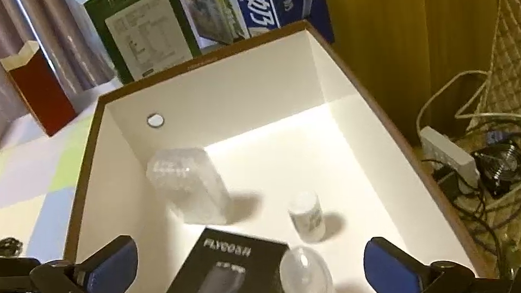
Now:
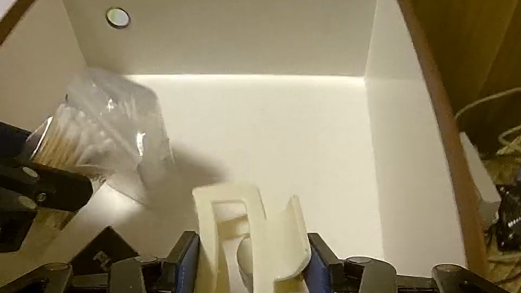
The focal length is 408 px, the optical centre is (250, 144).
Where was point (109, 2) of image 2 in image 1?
[147, 111]
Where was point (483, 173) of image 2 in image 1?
[456, 149]
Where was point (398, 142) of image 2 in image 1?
[352, 121]
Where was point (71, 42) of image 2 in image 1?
[127, 147]
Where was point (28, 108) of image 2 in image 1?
[120, 190]
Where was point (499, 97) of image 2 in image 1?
[446, 88]
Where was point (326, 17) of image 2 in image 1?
[286, 75]
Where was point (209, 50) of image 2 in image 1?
[221, 124]
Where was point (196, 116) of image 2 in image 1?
[228, 167]
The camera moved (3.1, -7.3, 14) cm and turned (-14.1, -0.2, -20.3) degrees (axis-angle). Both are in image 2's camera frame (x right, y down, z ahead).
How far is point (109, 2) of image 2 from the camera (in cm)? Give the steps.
Same point in image 1: (147, 111)
Lens distortion: too large to triangulate
Estimated depth ≈ 28.0 cm
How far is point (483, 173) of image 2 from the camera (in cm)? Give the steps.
Same point in image 1: (456, 149)
Lens distortion: too large to triangulate
Estimated depth ≈ 53.6 cm
